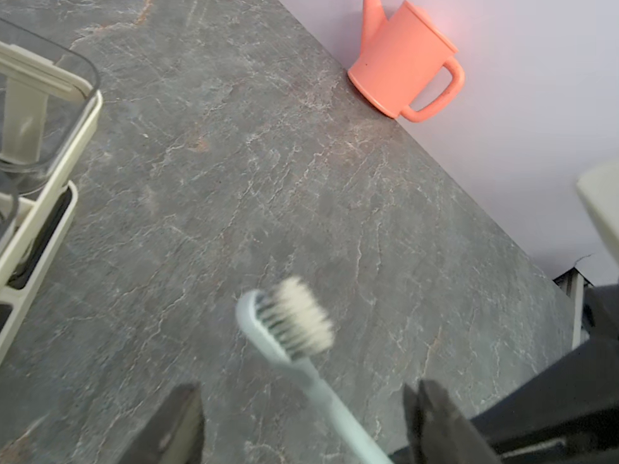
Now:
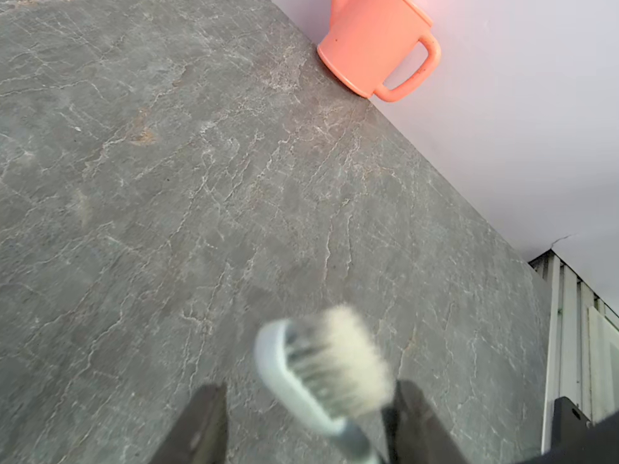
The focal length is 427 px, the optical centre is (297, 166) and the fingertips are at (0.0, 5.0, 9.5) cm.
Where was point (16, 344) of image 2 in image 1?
[102, 308]
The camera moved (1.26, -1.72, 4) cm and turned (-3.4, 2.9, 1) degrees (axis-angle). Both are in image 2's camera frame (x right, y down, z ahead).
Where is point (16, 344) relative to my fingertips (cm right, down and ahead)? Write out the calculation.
Same point in image 1: (102, 308)
Lens distortion: small
Corrected for the turn = (102, 308) rotated by (3.4, -2.9, -1) degrees = (81, 287)
Disparity in x = 81 - 16 = 65 px
Pixels from centre = 81 - 297 = -216 px
Depth = (focal length · move right - pixels from centre · move ahead) / disparity = (427 · 1.26 - (-216) · 4) / 65 = (538.02 - (-864)) / 65 = 1402.02 / 65 = 21.6 cm
Right of the camera ≈ -14.3 cm
Down from the camera ≈ 8.4 cm
From the fingertips = (right, down, depth) - fingertips = (-14.3, 8.4, 21.6) - (0.0, 5.0, 9.5) = (-14.3, 3.4, 12.1) cm
Between the fingers? no
